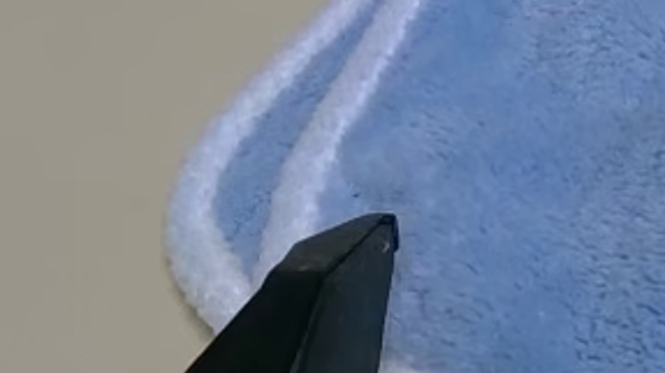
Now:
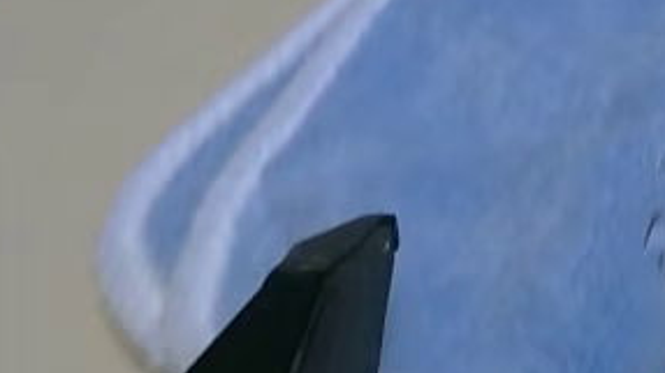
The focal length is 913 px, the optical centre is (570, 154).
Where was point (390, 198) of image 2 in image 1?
[481, 177]
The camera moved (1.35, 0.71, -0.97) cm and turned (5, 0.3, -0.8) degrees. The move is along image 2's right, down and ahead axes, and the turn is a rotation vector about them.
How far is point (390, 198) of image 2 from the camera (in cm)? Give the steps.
Match in image 1: (481, 177)
Lens distortion: small
With the camera's turn undone = (481, 177) rotated by (-5, -0.3, 0.8) degrees = (475, 256)
Parallax in x = 475 - 390 = 85 px
Pixels from centre = 475 - 570 = -95 px
Depth = (focal length * move right - pixels from centre * move ahead) / parallax = (913 * 1.35 - (-95) * (-0.97)) / 85 = (1232.55 - 92.15) / 85 = 1140.4 / 85 = 13.4 cm
